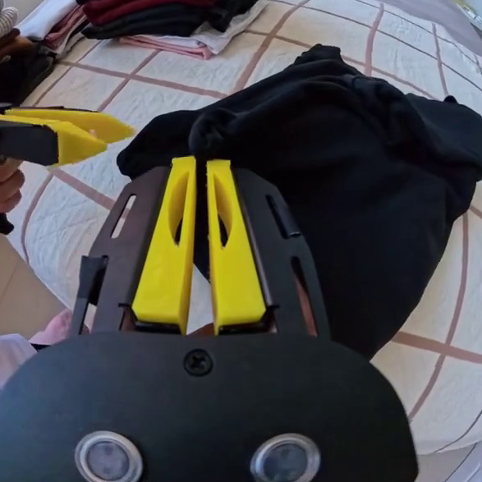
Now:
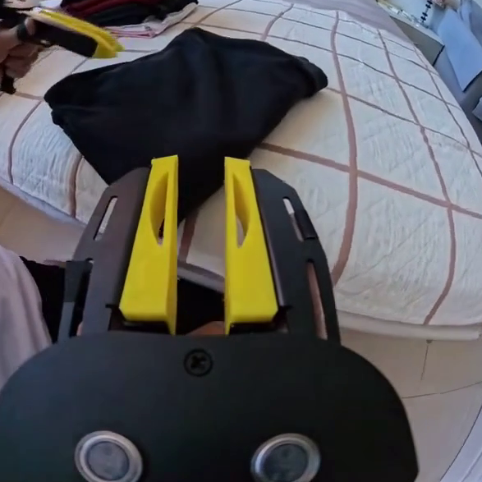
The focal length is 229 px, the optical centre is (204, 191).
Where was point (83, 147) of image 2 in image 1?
hidden
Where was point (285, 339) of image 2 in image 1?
on the gripper
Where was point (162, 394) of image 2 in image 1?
on the gripper
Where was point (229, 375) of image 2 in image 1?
on the gripper
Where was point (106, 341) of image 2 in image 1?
on the gripper
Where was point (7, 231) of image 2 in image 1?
hidden
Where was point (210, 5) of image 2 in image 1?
out of view
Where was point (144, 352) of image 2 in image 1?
on the gripper
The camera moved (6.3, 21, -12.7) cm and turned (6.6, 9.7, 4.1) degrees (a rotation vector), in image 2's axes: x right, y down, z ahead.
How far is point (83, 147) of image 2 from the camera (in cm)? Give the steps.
In image 1: hidden, so can't triangulate
Estimated depth ≈ 29.4 cm
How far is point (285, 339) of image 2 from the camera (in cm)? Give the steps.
In image 1: it moves with the camera, so can't triangulate
Estimated depth ≈ 4.8 cm
